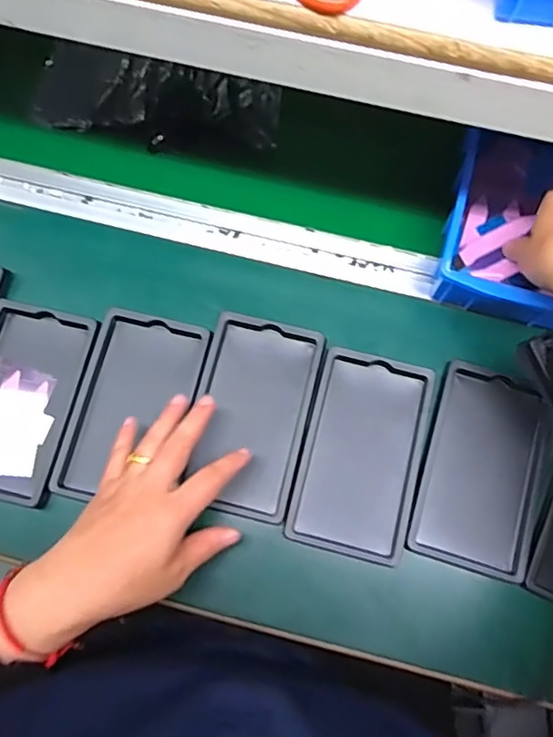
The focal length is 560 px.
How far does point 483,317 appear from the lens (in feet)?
1.616

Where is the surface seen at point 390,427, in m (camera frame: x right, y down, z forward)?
(0.095, 0.049, 0.464)

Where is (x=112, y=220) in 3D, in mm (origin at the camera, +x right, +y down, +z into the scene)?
(-156, -141, 527)

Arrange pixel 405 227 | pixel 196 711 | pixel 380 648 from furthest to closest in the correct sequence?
pixel 405 227
pixel 380 648
pixel 196 711

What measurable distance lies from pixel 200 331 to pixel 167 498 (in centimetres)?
15.4

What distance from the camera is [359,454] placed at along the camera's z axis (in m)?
0.467

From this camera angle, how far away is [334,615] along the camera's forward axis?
435 millimetres

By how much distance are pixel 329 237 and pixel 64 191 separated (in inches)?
10.11

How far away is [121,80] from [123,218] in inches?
5.43

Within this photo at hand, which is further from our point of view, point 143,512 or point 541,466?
point 541,466

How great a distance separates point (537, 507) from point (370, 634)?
16.6 centimetres

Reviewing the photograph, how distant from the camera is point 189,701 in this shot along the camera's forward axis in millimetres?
295

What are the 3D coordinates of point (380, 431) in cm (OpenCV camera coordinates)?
(8.7, 5.3, 46.7)

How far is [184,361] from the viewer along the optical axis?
49.9 centimetres

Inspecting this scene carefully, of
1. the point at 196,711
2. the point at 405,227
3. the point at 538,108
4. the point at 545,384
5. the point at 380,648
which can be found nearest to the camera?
the point at 196,711

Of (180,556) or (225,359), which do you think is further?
(225,359)

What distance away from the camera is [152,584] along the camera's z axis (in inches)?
13.94

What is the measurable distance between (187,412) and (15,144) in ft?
1.412

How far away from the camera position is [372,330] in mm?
500

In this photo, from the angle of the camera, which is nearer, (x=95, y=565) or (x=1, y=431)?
(x=95, y=565)

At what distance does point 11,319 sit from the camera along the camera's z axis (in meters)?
0.486

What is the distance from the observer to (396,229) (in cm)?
58.1

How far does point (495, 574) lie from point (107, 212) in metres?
0.461
